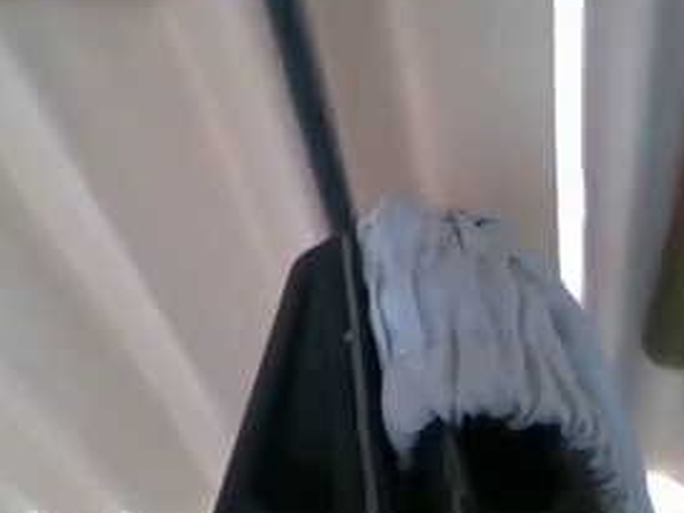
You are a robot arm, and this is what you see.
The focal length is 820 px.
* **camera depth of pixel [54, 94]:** 58 cm.
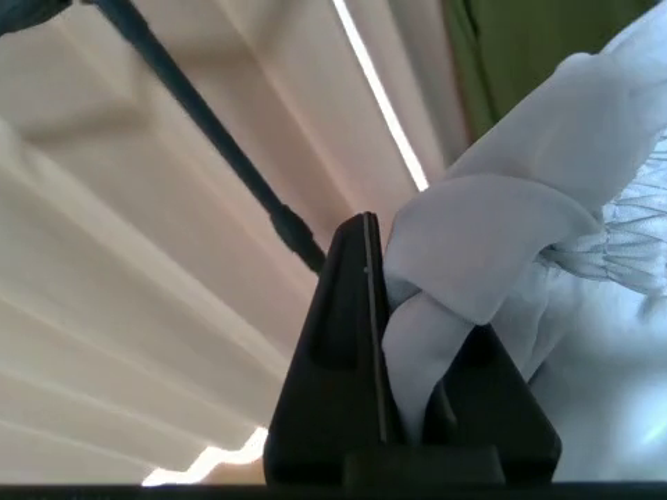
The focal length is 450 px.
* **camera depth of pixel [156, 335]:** 79 cm.
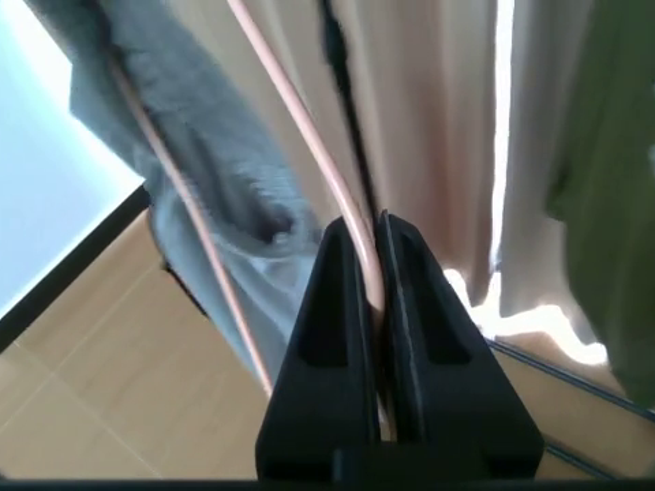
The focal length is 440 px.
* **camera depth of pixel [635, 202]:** 43 cm.
